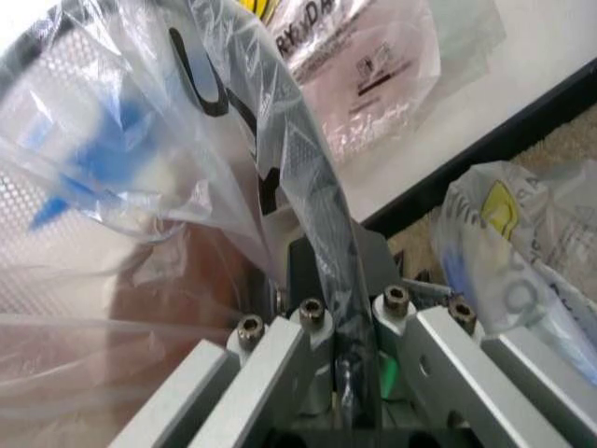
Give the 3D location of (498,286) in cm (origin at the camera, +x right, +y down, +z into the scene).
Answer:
(20.2, 4.5, 30.0)

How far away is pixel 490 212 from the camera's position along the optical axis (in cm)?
34.4

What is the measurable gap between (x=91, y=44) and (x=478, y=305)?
0.352 meters

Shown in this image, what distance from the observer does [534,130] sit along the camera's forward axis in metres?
0.390

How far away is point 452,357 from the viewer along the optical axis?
0.066 m

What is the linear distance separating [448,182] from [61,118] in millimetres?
449

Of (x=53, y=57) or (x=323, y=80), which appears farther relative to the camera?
(x=323, y=80)

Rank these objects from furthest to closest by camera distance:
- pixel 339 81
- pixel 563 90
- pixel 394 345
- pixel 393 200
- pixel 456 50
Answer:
pixel 393 200 → pixel 563 90 → pixel 339 81 → pixel 456 50 → pixel 394 345

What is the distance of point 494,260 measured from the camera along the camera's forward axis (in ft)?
1.017

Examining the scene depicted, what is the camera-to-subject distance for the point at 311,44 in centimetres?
29.7

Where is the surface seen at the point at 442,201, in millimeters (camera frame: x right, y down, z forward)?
(222, -28, 458)

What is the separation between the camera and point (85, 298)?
17.8 cm

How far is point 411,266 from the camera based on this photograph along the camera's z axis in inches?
18.72

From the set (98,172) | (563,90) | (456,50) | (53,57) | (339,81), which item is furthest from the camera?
(563,90)

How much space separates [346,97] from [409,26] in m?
0.082

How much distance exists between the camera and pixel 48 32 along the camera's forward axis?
4.79 inches

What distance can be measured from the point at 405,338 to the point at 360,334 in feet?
0.041

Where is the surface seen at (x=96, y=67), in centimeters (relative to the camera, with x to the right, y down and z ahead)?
(-8.5, -5.0, 12.8)

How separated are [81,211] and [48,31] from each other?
0.238 feet

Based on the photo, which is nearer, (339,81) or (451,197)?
(339,81)

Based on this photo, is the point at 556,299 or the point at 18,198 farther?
the point at 556,299

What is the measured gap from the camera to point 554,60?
13.95 inches

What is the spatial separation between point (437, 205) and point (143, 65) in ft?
1.452
